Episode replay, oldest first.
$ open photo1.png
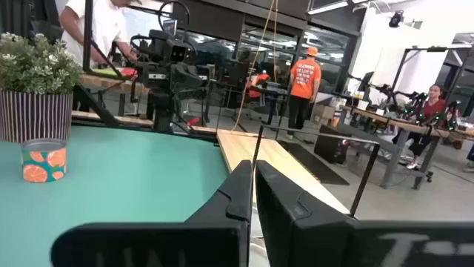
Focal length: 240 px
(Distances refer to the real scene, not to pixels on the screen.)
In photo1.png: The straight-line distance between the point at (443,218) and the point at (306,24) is 3.772 m.
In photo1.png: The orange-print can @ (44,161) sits 0.382 m from the camera.
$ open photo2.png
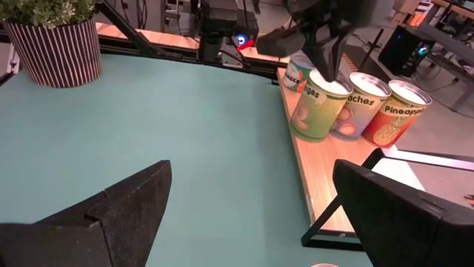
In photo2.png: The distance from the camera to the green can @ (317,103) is 0.368 m.
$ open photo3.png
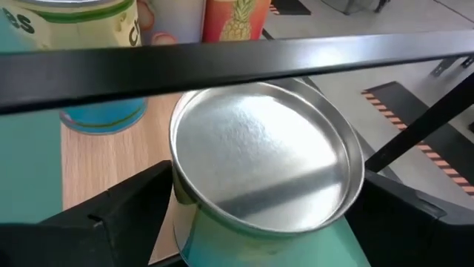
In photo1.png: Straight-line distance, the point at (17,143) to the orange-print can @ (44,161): 0.191 m.
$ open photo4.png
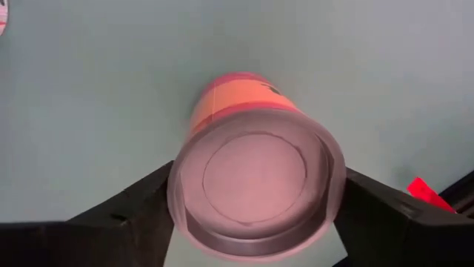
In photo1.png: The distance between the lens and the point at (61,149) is 0.402 m.
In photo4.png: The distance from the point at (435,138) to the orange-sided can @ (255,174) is 0.155 m.
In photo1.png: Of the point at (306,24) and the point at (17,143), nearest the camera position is the point at (17,143).
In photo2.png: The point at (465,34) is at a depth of 2.888 m.
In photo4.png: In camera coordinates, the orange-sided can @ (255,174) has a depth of 0.092 m.
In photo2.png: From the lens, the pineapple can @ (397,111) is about 0.382 m away.
